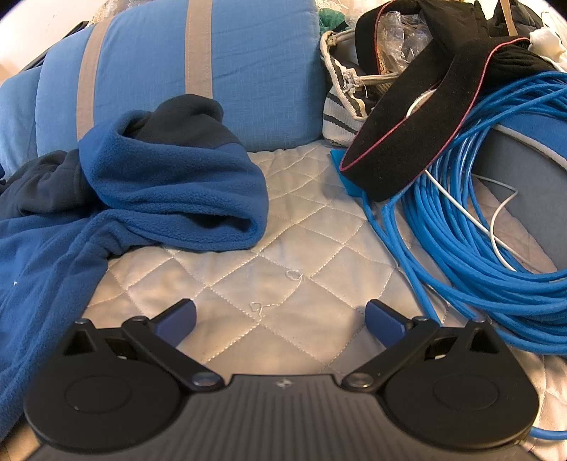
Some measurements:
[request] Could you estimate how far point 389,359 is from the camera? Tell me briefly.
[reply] The camera is separated from point 389,359 by 2.5 in.
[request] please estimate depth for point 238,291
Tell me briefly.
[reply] Measured from the camera, point 238,291 is 6.4 in away.
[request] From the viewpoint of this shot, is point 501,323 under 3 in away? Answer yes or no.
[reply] No.
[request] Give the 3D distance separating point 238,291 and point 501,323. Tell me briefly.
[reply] As the crow flies, point 238,291 to point 501,323 is 6.8 in.
